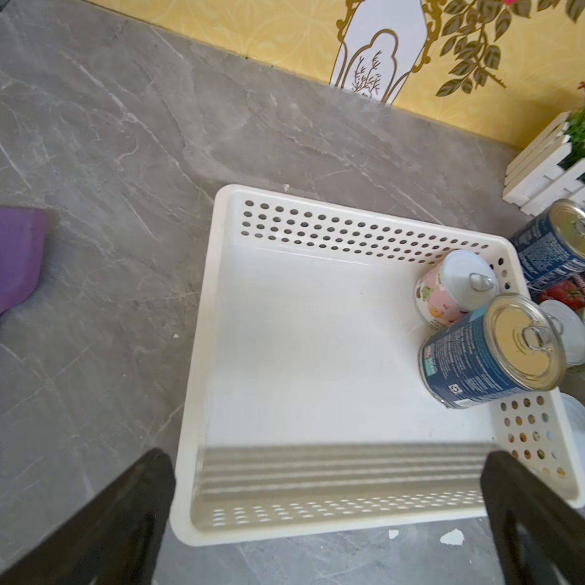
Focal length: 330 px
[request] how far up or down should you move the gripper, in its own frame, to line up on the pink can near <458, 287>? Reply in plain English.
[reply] You'd move 8.0 cm down.
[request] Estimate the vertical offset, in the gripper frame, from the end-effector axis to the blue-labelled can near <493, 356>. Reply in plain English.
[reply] It's 9.2 cm down.
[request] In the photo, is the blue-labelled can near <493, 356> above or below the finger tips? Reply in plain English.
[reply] In the photo, the blue-labelled can near <493, 356> is above the finger tips.
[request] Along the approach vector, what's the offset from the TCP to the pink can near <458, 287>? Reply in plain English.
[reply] 26.2 cm forward.
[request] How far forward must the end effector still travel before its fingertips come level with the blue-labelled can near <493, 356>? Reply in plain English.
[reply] Around 16.3 cm forward.
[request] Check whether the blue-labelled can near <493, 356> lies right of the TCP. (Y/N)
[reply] Y.
